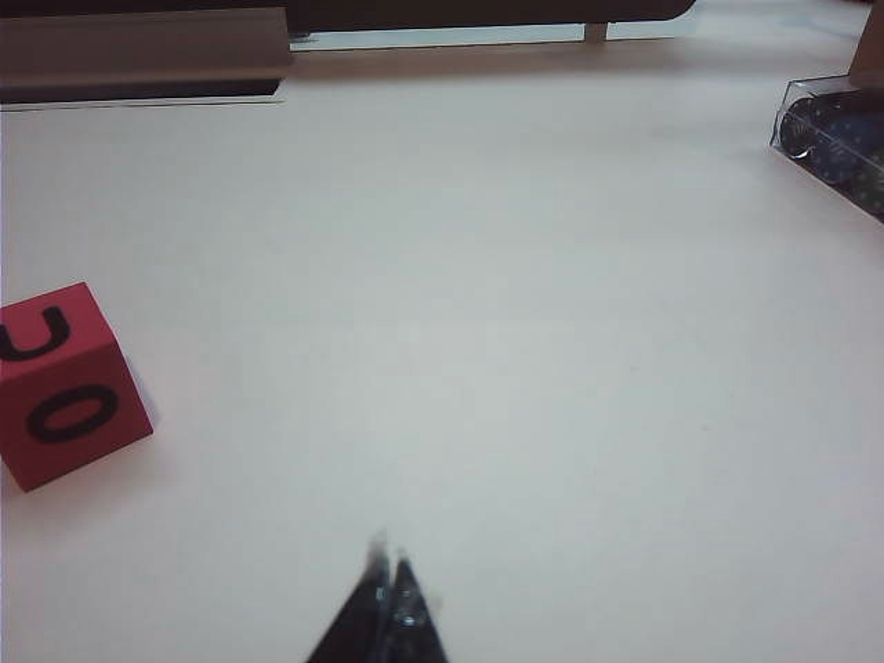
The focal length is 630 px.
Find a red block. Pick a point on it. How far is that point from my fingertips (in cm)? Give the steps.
Where the fingertips would meet: pixel (391, 574), depth: about 9.6 cm
Red block: pixel (72, 408), depth: about 23.8 cm
Forward = object depth - fingertip depth = 23.8 - 9.6 = 14.2 cm
Right of the fingertips: about -13.3 cm
Down from the fingertips: about -0.7 cm
Distance = sqrt(forward^2 + right^2 + down^2) = sqrt(14.2^2 + (-13.3)^2 + (-0.7)^2) = 19.5 cm
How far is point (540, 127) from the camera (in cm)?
51.0
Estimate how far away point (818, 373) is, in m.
0.282
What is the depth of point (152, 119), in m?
0.551
